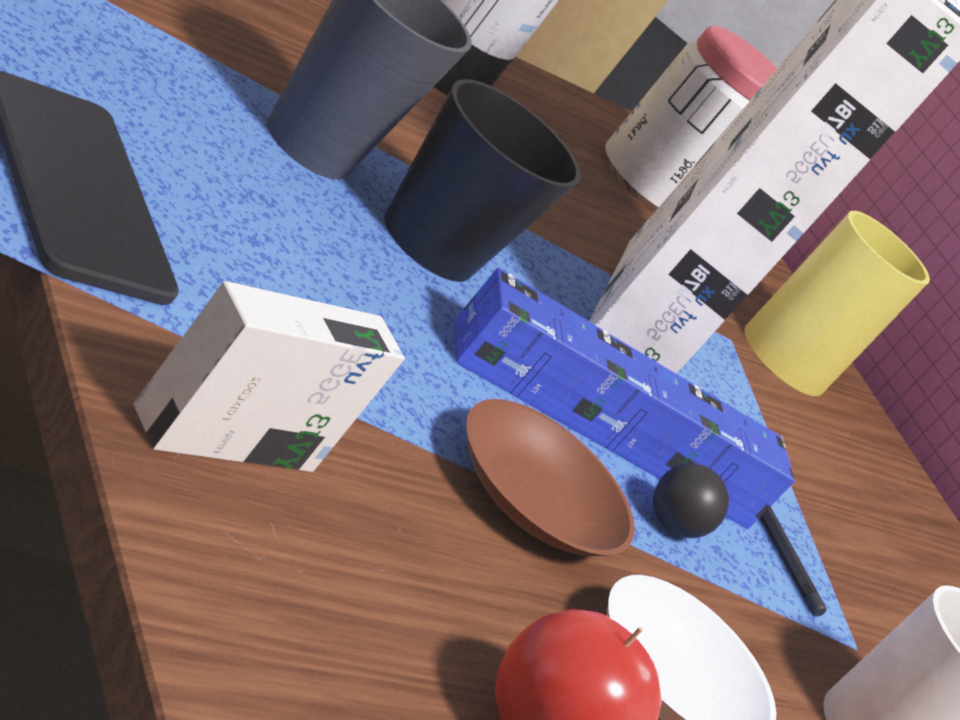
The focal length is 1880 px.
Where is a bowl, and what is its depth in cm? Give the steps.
Position in the image: (548, 479)
Opposite edges: (473, 407), (618, 552)
Span in pixels = √((618 - 473)² + (552 - 407)²) = 205 px
Physical span ≈ 10.0 cm
Depth = focal length × physical span / span in pixels = 1880 × 10.0 / 205 = 91.7 cm
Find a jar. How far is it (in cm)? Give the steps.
Position in the image: (685, 113)
Opposite edges: (623, 183), (744, 41)
Span in pixels = √((744 - 623)² + (183 - 41)²) = 187 px
Physical span ≈ 13.4 cm
Depth = focal length × physical span / span in pixels = 1880 × 13.4 / 187 = 134.7 cm
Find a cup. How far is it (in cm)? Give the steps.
Position in the image: (363, 79)
Opposite edges: (315, 30), (404, 115)
Span in pixels = √((404 - 315)² + (115 - 30)²) = 123 px
Physical span ≈ 6.7 cm
Depth = focal length × physical span / span in pixels = 1880 × 6.7 / 123 = 102.4 cm
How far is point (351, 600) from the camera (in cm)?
77.7
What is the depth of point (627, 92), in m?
3.850
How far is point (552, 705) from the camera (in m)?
0.739
